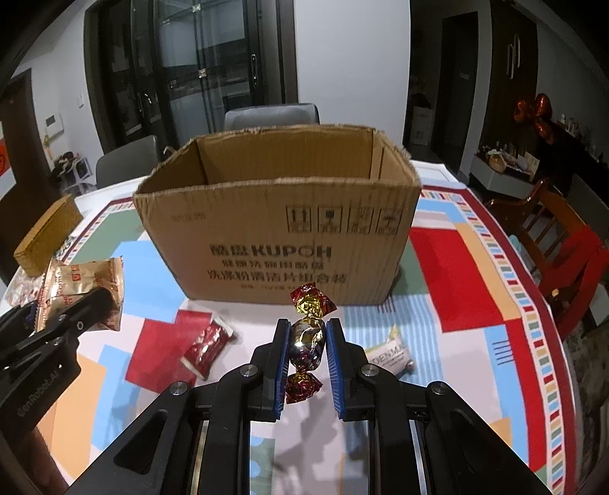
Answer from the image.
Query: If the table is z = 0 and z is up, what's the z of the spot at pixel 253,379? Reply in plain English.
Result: It's 14 centimetres up.
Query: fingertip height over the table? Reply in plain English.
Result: The drop is 10 centimetres.
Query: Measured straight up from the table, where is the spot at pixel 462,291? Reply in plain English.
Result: Its height is 0 centimetres.
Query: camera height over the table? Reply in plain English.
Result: The camera is at 21 centimetres.
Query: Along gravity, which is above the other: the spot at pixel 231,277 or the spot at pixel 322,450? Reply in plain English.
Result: The spot at pixel 231,277 is higher.
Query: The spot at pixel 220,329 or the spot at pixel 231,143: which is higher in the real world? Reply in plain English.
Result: It's the spot at pixel 231,143.
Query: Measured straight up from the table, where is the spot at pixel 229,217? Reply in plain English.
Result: It's 12 centimetres up.
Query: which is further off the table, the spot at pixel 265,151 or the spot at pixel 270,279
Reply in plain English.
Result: The spot at pixel 265,151 is higher.
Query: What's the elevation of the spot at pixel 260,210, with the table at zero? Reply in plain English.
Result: It's 13 centimetres up.
